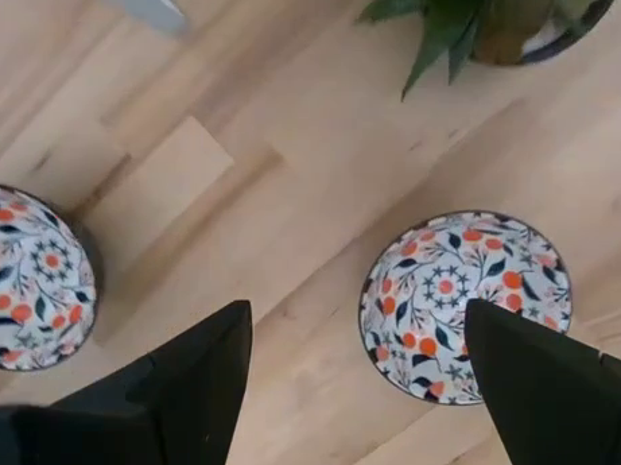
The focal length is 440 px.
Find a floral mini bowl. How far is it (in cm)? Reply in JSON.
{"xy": [473, 255], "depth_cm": 28.7}
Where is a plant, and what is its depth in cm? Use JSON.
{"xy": [482, 28], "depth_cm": 19.0}
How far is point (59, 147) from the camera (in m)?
0.298
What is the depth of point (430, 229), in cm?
26.0
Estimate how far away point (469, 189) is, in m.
0.290
